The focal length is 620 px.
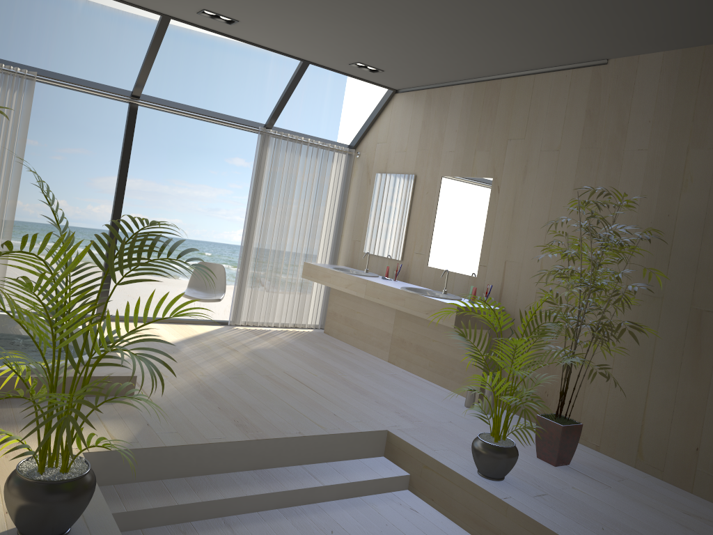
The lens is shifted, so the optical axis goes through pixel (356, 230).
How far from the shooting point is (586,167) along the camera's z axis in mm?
4558

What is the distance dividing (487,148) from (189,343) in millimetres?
3134

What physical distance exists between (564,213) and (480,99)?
1451 mm

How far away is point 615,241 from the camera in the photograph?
374 centimetres

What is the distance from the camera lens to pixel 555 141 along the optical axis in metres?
4.82

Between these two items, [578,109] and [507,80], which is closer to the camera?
[578,109]

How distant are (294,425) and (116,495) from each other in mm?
1137

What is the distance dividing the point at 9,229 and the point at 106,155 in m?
10.7

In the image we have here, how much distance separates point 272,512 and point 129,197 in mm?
13667

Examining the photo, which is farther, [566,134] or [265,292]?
[265,292]

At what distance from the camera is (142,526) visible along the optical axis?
282cm

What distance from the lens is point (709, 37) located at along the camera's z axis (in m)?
3.81

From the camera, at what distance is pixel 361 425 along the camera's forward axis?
3.96m

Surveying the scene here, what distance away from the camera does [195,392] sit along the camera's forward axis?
4.08m

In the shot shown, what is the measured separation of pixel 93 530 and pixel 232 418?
145cm

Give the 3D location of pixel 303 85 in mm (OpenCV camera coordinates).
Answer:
(-1441, -3978, 16900)

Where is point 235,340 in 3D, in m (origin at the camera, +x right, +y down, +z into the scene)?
(-1.14, 1.04, 5.82)

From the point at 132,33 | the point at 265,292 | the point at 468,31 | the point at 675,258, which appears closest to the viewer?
the point at 675,258

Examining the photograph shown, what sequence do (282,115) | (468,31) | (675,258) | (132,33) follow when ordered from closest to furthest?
1. (675,258)
2. (468,31)
3. (132,33)
4. (282,115)

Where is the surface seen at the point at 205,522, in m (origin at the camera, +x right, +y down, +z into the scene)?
(-0.73, 1.41, 2.97)

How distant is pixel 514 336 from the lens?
491cm

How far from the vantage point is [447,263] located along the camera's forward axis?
18.5ft

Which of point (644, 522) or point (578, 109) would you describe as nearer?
point (644, 522)
